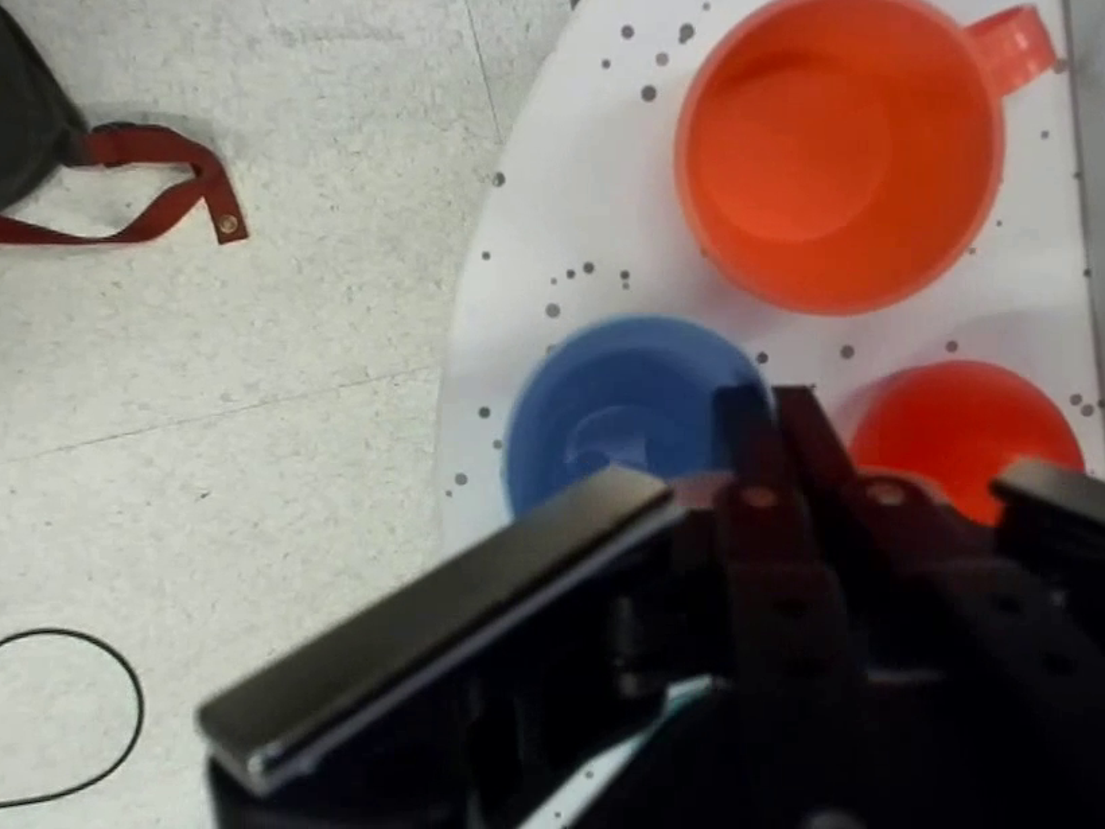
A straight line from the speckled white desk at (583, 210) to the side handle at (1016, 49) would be nine centimetres long.
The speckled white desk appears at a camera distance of twenty-one centimetres.
